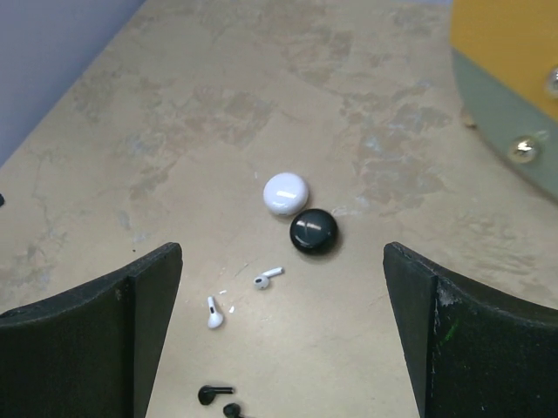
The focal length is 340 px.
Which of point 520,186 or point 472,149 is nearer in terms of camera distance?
point 520,186

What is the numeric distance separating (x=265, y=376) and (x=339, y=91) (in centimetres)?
33.8

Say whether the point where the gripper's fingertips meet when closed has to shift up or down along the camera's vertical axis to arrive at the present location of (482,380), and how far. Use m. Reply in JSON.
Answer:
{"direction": "down", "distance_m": 0.021}

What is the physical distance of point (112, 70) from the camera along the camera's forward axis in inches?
22.78

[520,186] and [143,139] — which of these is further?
[143,139]

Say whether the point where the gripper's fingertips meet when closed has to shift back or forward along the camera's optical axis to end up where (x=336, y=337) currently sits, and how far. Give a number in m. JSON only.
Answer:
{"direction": "forward", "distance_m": 0.160}

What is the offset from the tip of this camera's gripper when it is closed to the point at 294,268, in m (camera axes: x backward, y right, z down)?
(-0.197, 0.011, 0.040)

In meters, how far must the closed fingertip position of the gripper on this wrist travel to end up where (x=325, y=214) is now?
0.197

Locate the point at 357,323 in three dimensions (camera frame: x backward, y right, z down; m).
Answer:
(-0.310, 0.065, 0.100)

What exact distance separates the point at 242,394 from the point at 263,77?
0.394 m

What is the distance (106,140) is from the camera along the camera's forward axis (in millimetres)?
505

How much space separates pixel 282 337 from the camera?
1.054ft

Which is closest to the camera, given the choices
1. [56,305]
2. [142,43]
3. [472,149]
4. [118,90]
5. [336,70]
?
[56,305]

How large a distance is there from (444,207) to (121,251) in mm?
365

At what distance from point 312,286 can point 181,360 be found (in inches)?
5.84

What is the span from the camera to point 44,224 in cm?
46.4

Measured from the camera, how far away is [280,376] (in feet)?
1.008

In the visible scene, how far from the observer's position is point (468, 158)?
34.9cm

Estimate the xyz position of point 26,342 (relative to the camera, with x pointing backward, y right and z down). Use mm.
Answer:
(-60, -46, 23)

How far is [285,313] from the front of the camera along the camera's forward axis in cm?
33.1

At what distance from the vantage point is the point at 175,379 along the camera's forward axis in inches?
12.98

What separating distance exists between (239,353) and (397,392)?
14.4 cm

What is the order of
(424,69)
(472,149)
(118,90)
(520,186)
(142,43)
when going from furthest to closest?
(142,43) > (118,90) > (424,69) > (472,149) > (520,186)

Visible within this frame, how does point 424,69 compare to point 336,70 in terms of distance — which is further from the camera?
point 336,70

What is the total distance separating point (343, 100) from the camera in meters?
0.423

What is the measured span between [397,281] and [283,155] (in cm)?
29.8

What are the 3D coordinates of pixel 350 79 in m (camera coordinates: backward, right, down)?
(-0.435, 0.084, -0.171)
